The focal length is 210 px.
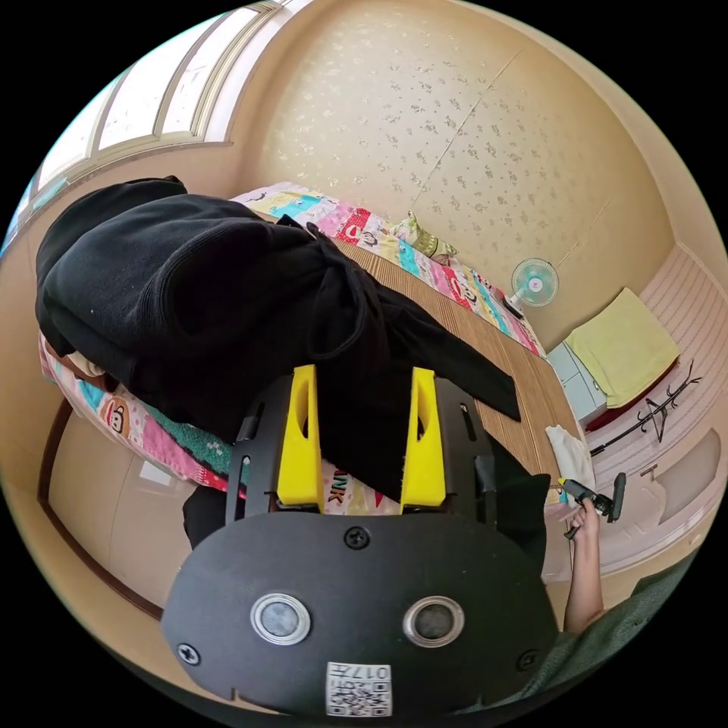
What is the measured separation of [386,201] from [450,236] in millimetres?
623

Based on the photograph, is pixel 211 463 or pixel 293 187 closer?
pixel 211 463

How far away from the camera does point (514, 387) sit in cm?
85.7

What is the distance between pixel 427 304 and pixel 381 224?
906 millimetres

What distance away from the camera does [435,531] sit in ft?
0.153

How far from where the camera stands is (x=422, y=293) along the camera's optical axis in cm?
98.7

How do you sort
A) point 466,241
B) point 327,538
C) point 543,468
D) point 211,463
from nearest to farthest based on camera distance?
point 327,538
point 211,463
point 543,468
point 466,241

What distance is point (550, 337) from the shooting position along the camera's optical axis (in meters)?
2.093

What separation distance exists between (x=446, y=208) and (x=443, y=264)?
512mm

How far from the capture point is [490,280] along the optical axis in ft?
5.845

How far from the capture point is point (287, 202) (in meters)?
1.051

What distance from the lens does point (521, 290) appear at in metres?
1.537

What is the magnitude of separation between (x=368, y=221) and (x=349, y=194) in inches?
15.15

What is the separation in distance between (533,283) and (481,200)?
818 mm

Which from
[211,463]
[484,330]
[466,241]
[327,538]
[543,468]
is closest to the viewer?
[327,538]

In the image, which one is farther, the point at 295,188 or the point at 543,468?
the point at 295,188

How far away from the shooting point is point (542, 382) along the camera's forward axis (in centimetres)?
107.1

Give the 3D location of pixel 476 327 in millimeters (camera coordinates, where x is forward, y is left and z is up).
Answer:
(1062, -589, 238)

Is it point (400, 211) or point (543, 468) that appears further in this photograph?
point (400, 211)

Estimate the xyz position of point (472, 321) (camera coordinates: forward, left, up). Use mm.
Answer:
(1080, -572, 275)

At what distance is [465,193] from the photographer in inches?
49.47

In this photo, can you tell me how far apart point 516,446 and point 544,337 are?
7.628 feet

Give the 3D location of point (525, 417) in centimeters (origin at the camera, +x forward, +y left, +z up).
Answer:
(77.7, -69.1, -20.2)
